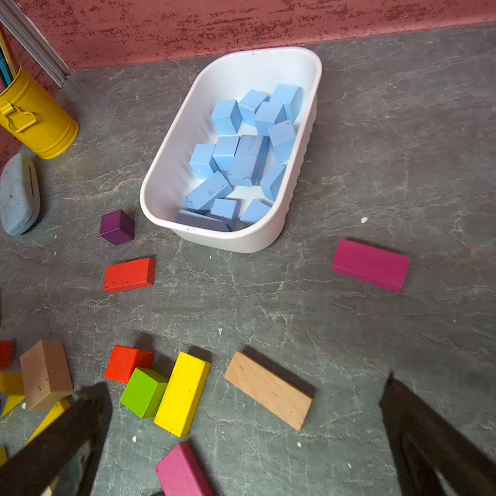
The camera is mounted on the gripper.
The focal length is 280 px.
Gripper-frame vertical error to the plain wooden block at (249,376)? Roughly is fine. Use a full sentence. The TCP, moving up or down in the gripper's own frame to center on the plain wooden block at (249,376), needs to go 0.12 metres down.
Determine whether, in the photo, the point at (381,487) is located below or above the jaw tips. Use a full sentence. In the photo, the point at (381,487) is below the jaw tips.
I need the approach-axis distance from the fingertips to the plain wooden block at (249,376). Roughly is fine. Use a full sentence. Projected onto the approach axis, the distance from the fingertips to the plain wooden block at (249,376) comes to 0.11 metres.
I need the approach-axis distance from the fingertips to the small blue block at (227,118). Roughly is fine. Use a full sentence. Projected onto the approach axis, the distance from the fingertips to the small blue block at (227,118) comes to 0.34 metres.
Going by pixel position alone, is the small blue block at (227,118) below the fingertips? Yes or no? No.
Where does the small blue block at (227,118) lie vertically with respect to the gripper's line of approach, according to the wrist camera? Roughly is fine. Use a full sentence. In the eye-in-hand camera, the up/down gap between the gripper's aim and the small blue block at (227,118) is 0.06 metres up.
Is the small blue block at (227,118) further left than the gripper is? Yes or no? Yes.
